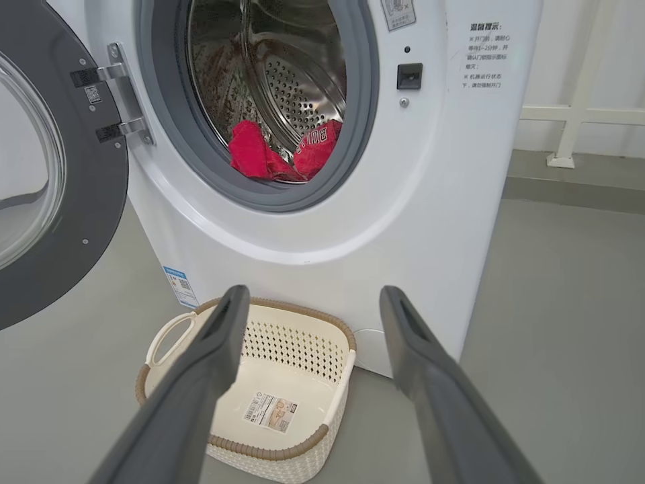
**Estimate the camera's range to point [574, 226].
A: 93.9 cm
B: 549.3 cm
C: 169.1 cm
D: 304.8 cm**
A

**Please estimate how far point [574, 226] lies from point [508, 257].
A: 40.4 cm
B: 60.6 cm
C: 90.8 cm
D: 26.9 cm**
D

**point [451, 183] vs point [508, 257], which is further away
A: point [508, 257]
B: point [451, 183]**
A

**Depth estimate for point [87, 113], please.
A: 76.8 cm
B: 44.0 cm
C: 134.1 cm**
B

**Quick one: depth of point [85, 435]?
A: 51.9 cm
B: 34.0 cm**
A

